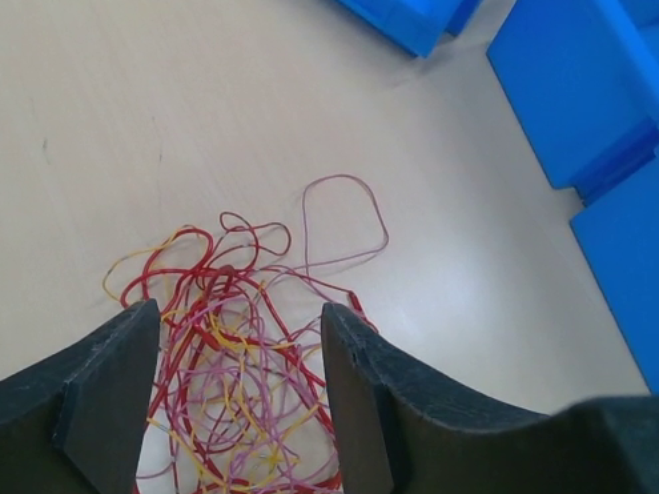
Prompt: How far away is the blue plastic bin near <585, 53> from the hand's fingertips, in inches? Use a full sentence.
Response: Measured at the fingertips, my distance to the blue plastic bin near <585, 53> is 11.6 inches.

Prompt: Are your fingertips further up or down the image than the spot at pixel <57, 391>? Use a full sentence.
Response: The fingertips are further up in the image.

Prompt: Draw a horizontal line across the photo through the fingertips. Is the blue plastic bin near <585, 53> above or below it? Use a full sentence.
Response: In the photo, the blue plastic bin near <585, 53> is above the fingertips.

